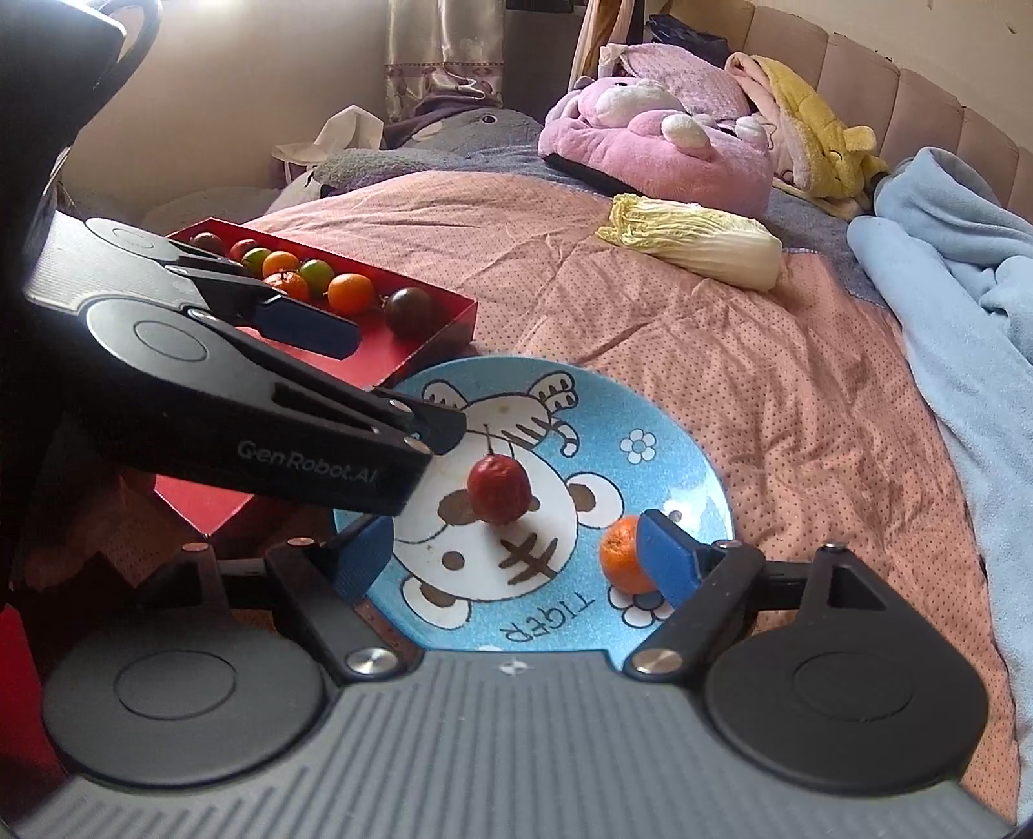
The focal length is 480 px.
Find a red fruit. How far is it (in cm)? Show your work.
Position in the image: (496, 482)
Edge pixels: (491, 454), (506, 524)
Size in pixels = sqrt((506 - 491)**2 + (524 - 454)**2) = 72 px
Real size ~ 3.5 cm
Depth = focal length * real size / size in pixels = 480 * 3.5 / 72 = 23.3 cm
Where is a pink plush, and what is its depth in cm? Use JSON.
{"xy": [622, 126], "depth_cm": 62.7}
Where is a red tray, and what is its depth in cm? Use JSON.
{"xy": [231, 519], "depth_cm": 17.4}
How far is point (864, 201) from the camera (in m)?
0.927
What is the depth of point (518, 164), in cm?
70.0
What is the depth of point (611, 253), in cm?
48.4
